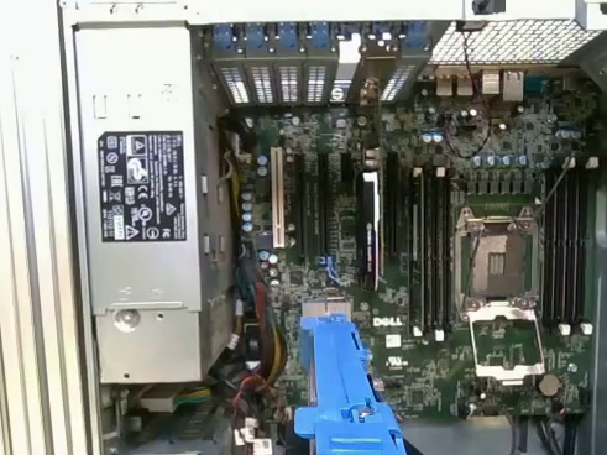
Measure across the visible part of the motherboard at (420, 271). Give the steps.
Real span: about 29.9 cm
Edges: (417, 89), (424, 417)
Span in the image = sqrt((424 - 417)^2 + (417 - 89)^2) = 328 px
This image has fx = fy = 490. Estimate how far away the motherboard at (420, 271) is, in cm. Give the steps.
Depth = focal length * real span / span in the image = 490 * 29.9 / 328 = 44.7 cm
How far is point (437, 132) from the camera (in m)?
0.43
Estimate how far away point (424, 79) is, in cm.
40.9
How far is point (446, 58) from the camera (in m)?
0.37
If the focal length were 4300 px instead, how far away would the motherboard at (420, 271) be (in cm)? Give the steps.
Depth = focal length * real span / span in the image = 4300 * 29.9 / 328 = 392.0 cm
